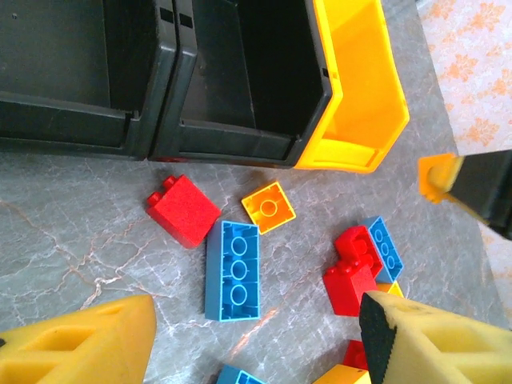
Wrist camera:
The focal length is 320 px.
> Sliding the small orange square at [269, 208] away from the red brick at [184, 209]? Push it left or right, as the camera sees it?
Options: left | right
right
> Scanning this photo from bottom to top, which do you reach first, the long blue brick at [234, 270] or the red brick at [184, 209]?
Options: the red brick | the long blue brick
the long blue brick
> The arm must reach the small orange square at [269, 208], starting from the red brick at [184, 209]; which direction across the image is that, left or right?
Options: right | left
right
